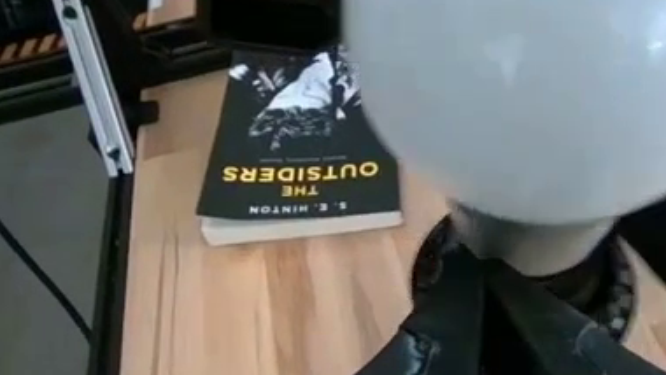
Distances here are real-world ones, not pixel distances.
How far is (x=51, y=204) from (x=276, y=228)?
4.669ft

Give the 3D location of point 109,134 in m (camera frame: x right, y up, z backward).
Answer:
(-0.178, 0.044, -0.498)

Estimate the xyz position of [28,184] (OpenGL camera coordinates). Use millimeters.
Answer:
(-824, 8, -1721)

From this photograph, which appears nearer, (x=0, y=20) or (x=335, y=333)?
(x=335, y=333)

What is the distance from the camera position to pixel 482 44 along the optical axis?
7.7cm

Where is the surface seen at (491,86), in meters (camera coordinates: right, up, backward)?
(0.023, 0.014, -0.078)

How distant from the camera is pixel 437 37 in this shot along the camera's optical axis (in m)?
0.080

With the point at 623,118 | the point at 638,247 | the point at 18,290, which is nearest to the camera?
the point at 623,118

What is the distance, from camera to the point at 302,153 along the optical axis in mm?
438

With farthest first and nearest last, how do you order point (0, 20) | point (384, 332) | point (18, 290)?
point (0, 20) → point (18, 290) → point (384, 332)

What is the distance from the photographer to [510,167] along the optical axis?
8.3 centimetres

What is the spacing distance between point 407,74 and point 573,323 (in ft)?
0.141

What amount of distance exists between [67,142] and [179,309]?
1.580 meters

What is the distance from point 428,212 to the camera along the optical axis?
401mm

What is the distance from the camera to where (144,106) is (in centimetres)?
53.9

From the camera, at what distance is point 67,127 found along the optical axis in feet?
6.129

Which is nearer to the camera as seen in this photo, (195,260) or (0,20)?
(195,260)

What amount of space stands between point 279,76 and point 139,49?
13.7 centimetres

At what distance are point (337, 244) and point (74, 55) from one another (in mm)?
269

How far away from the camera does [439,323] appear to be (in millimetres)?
75

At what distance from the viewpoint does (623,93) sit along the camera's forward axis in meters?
0.072

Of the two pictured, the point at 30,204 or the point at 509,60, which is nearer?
the point at 509,60

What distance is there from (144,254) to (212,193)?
6.8 cm
